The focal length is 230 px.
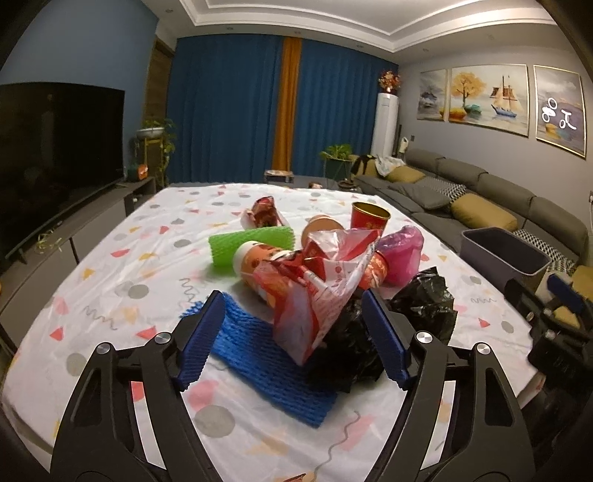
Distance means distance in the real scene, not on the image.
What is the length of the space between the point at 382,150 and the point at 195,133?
2.839m

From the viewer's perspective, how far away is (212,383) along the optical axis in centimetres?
15.7

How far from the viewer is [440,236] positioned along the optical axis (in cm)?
133.3

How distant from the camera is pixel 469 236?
45.2 cm

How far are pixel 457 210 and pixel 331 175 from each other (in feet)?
3.935

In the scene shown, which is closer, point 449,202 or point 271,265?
point 271,265

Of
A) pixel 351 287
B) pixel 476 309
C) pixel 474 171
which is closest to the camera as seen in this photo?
pixel 351 287

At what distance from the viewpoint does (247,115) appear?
9.534ft

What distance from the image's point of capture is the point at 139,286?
0.824 feet

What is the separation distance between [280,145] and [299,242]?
3091 millimetres

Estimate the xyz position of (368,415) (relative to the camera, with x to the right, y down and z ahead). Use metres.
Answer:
(0.063, 0.152, 0.139)

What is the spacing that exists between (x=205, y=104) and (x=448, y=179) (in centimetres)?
333.4

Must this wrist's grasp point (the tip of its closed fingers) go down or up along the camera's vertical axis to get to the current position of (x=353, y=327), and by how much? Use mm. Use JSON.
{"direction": "down", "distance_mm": 28}

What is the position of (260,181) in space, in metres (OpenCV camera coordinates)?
(-0.518, -0.826, 3.362)

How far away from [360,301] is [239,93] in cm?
344.0

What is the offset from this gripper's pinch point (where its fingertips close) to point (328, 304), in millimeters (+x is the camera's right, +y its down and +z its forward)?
(23, 13, 20)

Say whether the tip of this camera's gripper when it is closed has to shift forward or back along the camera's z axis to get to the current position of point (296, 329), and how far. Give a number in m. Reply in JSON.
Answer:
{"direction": "forward", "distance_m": 0.040}

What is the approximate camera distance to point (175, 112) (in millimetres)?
2655

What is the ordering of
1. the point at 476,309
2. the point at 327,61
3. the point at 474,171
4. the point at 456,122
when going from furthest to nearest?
the point at 327,61 > the point at 456,122 > the point at 474,171 > the point at 476,309

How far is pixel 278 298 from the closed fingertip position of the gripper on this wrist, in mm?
58

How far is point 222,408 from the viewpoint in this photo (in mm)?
138

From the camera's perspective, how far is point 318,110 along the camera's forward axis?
3035mm

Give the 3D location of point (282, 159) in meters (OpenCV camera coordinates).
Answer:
(-0.188, -1.157, 3.274)

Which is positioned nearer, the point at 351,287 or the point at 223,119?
the point at 351,287

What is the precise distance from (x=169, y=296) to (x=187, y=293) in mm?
24

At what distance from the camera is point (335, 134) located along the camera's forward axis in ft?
10.606

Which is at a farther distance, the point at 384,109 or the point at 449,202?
the point at 384,109
